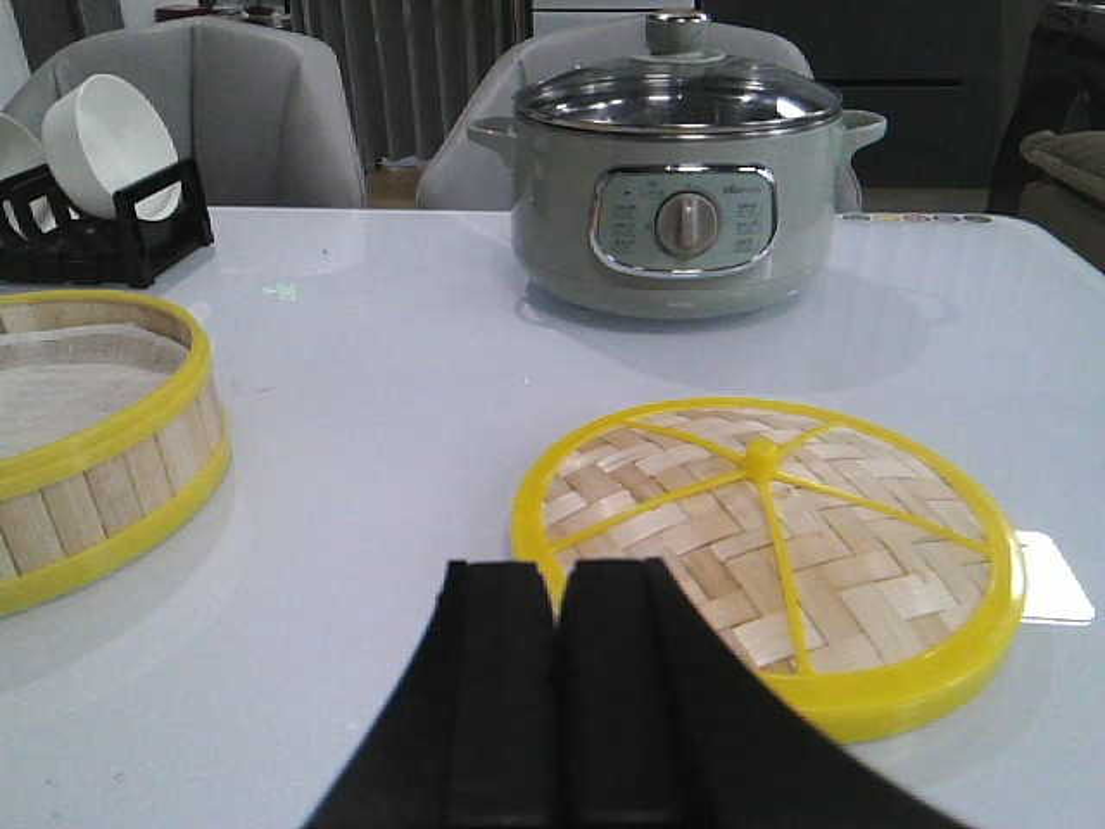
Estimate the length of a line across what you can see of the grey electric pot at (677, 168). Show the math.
Actual size ~ 20.6 cm
Edges: (582, 305), (724, 56)
Size in pixels = sqrt((724 - 582)**2 + (305 - 56)**2) = 287 px
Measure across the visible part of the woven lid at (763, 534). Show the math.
Actual size ~ 21.4 cm
Edges: (568, 436), (1002, 654)
Size in pixels = sqrt((1002 - 568)**2 + (654 - 436)**2) = 486 px
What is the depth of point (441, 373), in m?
0.55
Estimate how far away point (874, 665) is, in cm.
30.2
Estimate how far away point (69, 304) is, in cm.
50.2
